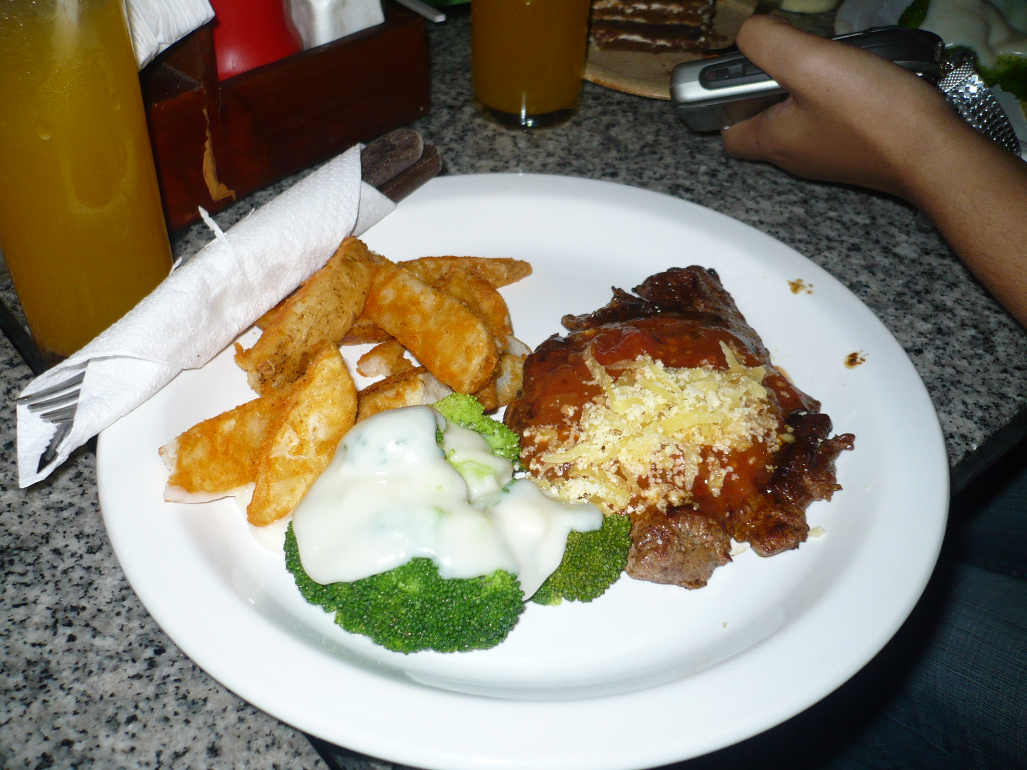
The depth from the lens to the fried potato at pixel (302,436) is 263 mm.
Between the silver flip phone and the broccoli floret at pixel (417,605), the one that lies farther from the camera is the silver flip phone.
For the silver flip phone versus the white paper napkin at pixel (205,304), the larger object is the white paper napkin.
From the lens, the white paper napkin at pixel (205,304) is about 287 mm away.
